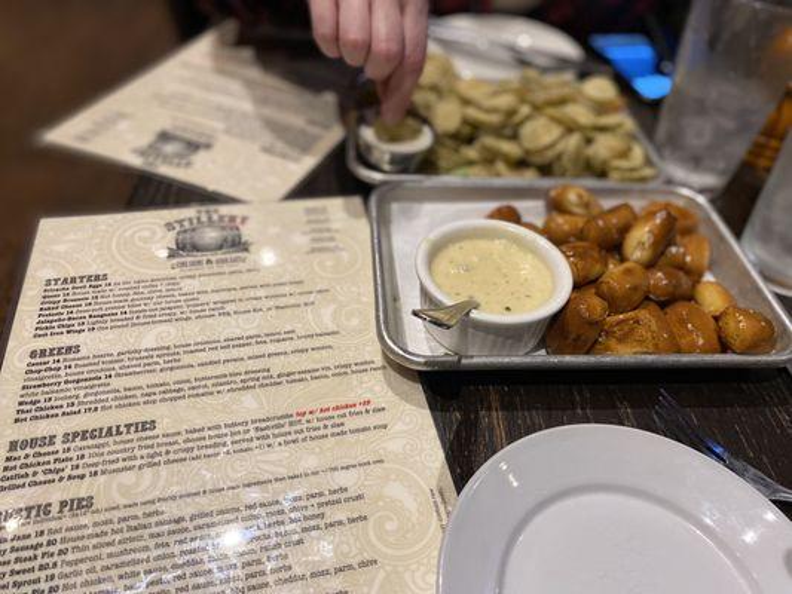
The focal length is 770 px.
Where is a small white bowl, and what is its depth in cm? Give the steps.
Pixel: (492, 324)
Edge pixels: (418, 251), (547, 322)
Apparent size = √((547 - 418)² + (322 - 251)²) = 147 px
True size ≈ 10.1 cm
Depth = focal length × true size / apparent size = 770 × 10.1 / 147 = 52.9 cm
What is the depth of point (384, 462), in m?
0.484
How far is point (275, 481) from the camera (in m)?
0.469
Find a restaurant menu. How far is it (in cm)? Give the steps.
Pixel: (210, 123)
Edge pixels: (49, 129), (341, 126)
Apparent size = √((341 - 49)² + (129 - 126)²) = 292 px
True size ≈ 28.2 cm
Depth = focal length × true size / apparent size = 770 × 28.2 / 292 = 74.4 cm
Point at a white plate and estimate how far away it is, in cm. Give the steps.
Pixel: (505, 34)
Edge pixels: (431, 46), (577, 42)
Apparent size = √((577 - 431)² + (46 - 42)²) = 146 px
True size ≈ 17.3 cm
Depth = focal length × true size / apparent size = 770 × 17.3 / 146 = 91.2 cm
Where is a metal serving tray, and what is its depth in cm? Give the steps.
Pixel: (385, 178)
Edge pixels: (346, 161), (664, 173)
Apparent size = √((664 - 346)² + (173 - 161)²) = 318 px
True size ≈ 27.8 cm
Depth = focal length × true size / apparent size = 770 × 27.8 / 318 = 67.3 cm
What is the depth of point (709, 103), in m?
0.693
